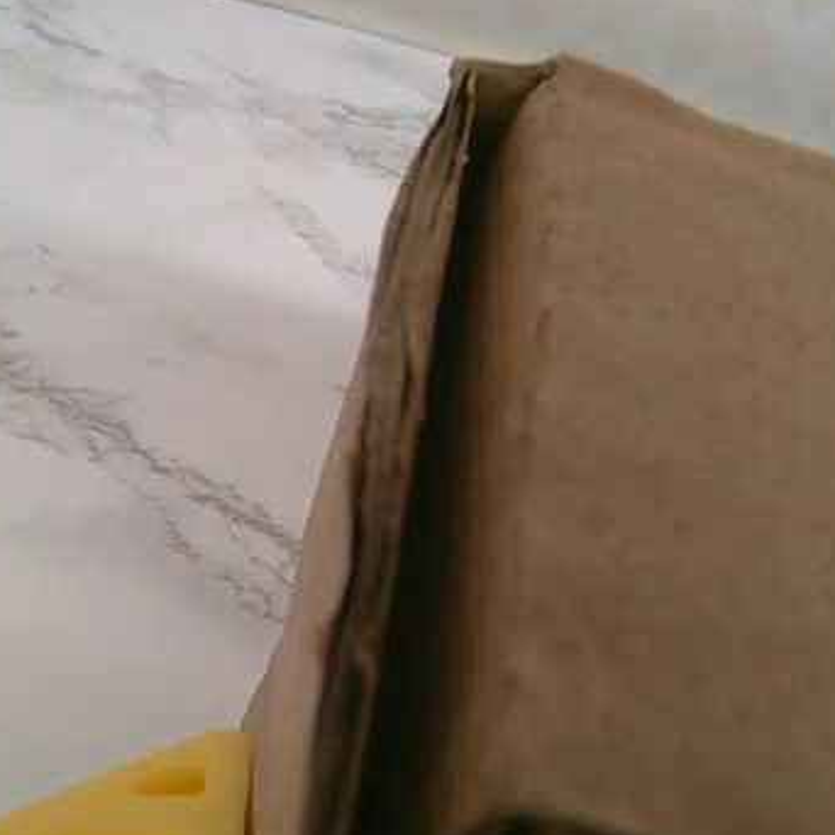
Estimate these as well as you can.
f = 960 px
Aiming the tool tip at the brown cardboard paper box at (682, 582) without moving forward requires 2.6cm right and 3.7cm up.
